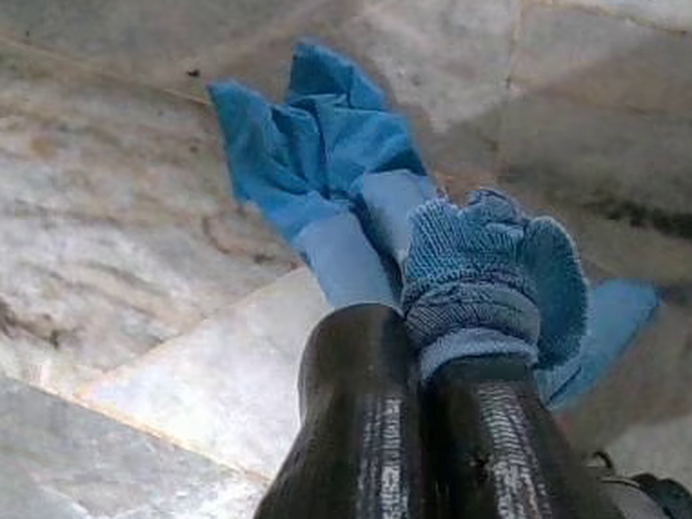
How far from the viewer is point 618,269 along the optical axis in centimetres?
60.2

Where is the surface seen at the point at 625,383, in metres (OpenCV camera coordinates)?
(0.235, 0.105, 0.601)

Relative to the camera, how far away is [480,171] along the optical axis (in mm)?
623

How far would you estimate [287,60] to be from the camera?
657 mm

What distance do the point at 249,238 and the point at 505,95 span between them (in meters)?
0.255

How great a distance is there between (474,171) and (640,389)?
9.05 inches

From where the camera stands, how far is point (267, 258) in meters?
0.662

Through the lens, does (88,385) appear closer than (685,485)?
No

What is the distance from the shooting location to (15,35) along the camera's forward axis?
714mm

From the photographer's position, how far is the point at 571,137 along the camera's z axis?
60.8cm

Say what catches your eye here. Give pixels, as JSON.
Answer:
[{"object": "blue garment", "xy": [382, 205]}]

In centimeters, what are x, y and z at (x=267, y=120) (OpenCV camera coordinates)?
(-6.5, -11.5, 61.9)

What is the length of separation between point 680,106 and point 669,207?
82 mm

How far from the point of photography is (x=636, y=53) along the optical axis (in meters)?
0.598

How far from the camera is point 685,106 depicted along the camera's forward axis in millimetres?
592

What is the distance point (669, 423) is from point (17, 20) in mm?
696
